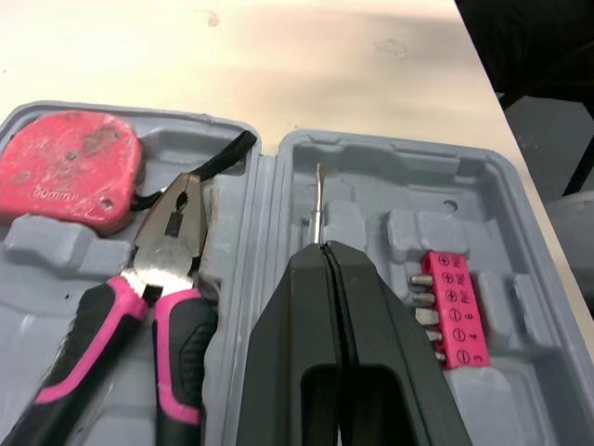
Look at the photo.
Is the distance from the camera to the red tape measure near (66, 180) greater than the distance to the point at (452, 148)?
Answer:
No.
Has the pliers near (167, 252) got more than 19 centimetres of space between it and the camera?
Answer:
No.
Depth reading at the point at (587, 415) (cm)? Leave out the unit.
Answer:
12.2
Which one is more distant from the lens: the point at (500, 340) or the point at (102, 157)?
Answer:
point at (102, 157)
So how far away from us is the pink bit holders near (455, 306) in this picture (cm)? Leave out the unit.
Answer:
14.1
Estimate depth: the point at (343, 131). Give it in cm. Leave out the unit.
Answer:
21.5
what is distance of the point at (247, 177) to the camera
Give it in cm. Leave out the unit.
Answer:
16.8
